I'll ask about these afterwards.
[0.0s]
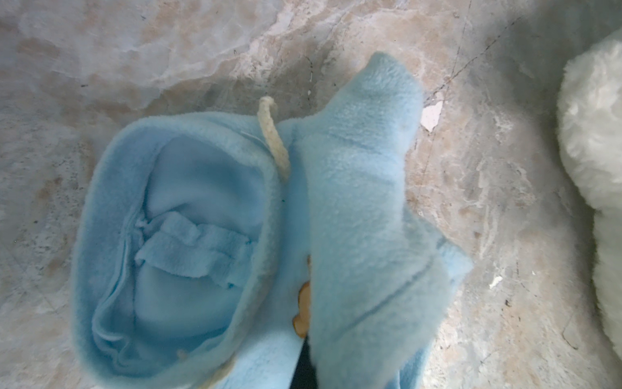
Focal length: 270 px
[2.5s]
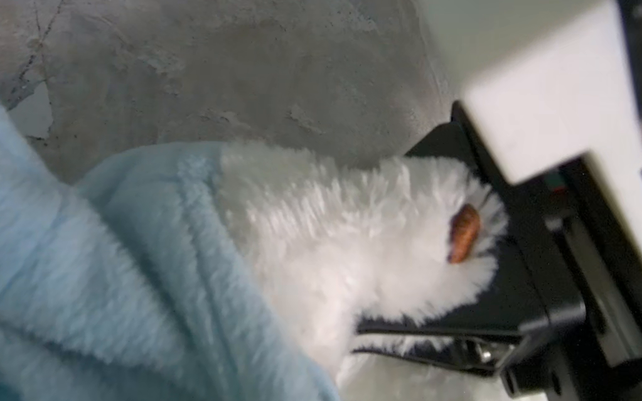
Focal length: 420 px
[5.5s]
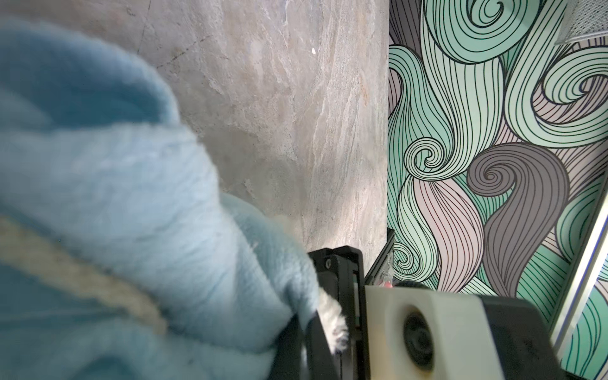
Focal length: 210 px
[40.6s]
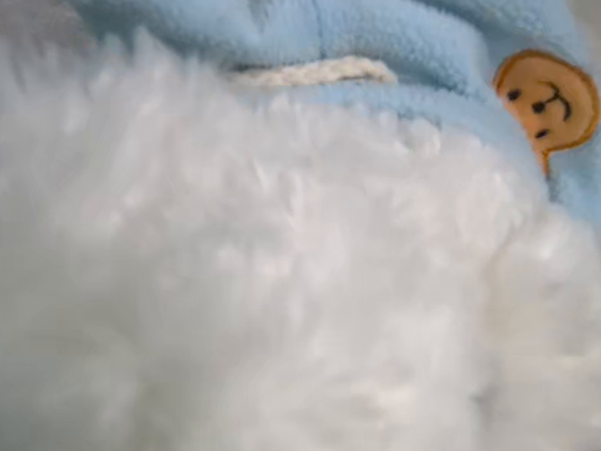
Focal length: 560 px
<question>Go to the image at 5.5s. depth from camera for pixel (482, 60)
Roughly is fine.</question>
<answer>468 mm.</answer>
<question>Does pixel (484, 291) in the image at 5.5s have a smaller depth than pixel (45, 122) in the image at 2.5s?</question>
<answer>No.</answer>
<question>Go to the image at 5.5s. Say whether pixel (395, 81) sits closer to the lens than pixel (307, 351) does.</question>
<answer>No.</answer>
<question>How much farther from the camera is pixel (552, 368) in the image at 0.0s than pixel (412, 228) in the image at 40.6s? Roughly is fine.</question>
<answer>100 mm.</answer>
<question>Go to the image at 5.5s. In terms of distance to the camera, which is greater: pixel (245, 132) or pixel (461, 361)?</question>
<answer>Pixel (245, 132).</answer>
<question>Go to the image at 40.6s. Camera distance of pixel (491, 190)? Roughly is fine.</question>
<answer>102 mm.</answer>
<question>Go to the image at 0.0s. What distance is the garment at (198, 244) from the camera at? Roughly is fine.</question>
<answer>127 mm.</answer>
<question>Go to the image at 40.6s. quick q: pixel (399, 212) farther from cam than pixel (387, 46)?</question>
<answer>No.</answer>
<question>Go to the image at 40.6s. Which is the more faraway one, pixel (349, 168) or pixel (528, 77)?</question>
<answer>Pixel (528, 77).</answer>
